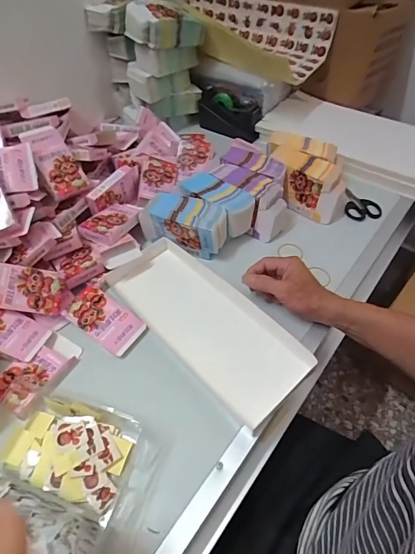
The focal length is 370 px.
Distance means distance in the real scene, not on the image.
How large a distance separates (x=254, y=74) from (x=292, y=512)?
2.922 ft

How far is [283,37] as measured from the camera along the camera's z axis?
98.8cm

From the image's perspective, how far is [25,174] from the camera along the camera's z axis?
586mm

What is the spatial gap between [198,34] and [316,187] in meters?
0.493

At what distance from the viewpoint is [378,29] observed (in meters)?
0.863

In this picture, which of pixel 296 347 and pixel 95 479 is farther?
pixel 296 347

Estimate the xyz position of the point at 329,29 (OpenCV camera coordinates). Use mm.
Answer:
(292, -594, 888)

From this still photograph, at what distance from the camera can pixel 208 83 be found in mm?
983

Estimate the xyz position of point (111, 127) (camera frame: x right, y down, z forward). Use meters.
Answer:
(-0.215, -0.335, 0.832)

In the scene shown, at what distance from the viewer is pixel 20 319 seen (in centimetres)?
55.6

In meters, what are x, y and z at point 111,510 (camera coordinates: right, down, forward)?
(-0.109, 0.267, 0.423)

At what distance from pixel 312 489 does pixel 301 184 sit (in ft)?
1.647

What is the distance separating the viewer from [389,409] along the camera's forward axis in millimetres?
1174

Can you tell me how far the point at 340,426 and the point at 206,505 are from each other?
84.3 cm

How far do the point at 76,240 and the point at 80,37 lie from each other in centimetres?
56.4

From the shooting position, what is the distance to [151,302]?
2.013 ft

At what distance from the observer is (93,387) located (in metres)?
0.513

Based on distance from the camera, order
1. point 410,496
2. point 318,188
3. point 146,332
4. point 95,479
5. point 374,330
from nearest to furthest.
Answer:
point 410,496
point 95,479
point 374,330
point 146,332
point 318,188

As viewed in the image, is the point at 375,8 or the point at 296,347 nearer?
the point at 296,347

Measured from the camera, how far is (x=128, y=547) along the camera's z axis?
1.319 feet

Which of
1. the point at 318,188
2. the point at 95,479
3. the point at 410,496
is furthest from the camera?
the point at 318,188

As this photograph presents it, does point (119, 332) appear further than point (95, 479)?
Yes

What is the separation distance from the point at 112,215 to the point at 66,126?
1.067 ft
